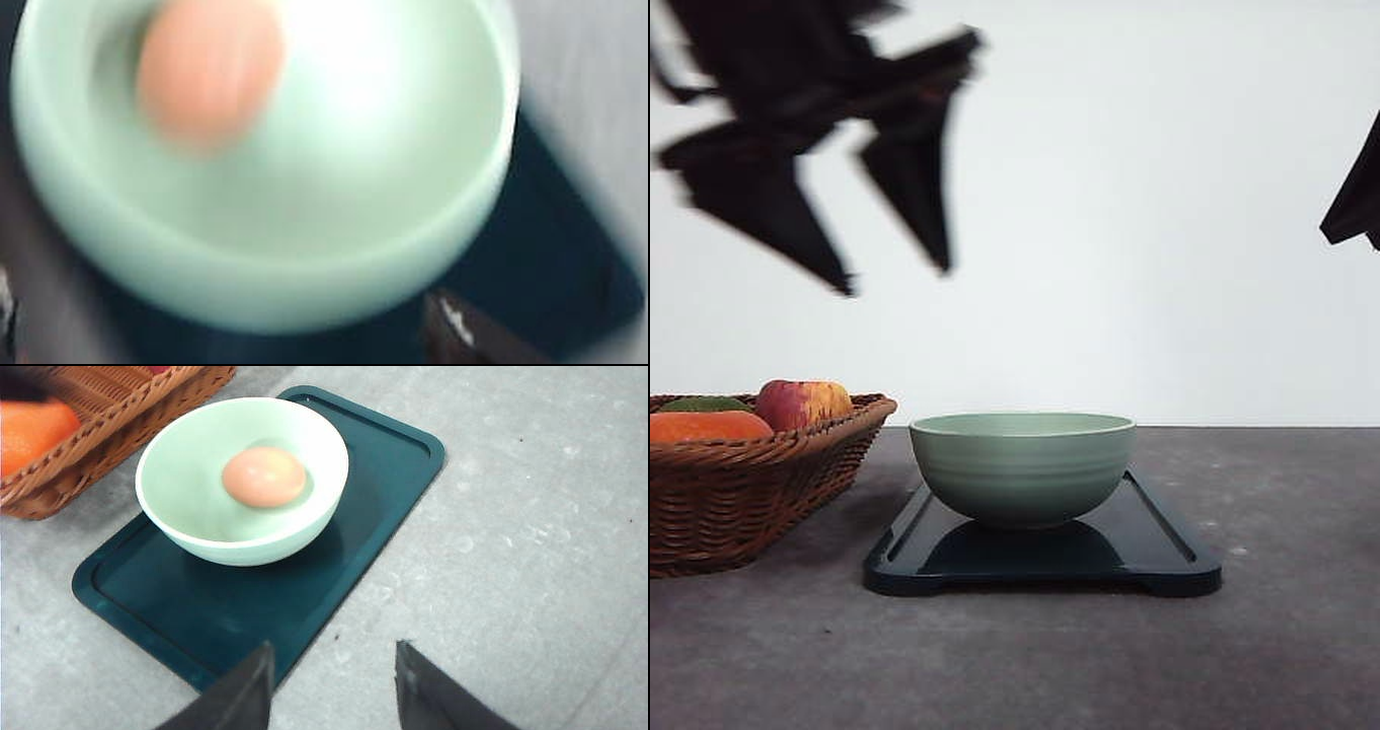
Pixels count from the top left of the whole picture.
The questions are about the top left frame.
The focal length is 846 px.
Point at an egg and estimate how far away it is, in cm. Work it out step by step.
Pixel: (208, 62)
Endpoints: (146, 29), (271, 92)
Apparent span = sqrt((271 - 146)^2 + (92 - 29)^2) = 140 px
True span ≈ 4.4 cm
Distance from the camera = focal length * true span / apparent span = 846 * 4.4 / 140 = 26.6 cm
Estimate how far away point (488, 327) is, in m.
0.116
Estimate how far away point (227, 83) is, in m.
0.253
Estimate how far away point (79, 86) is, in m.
0.238
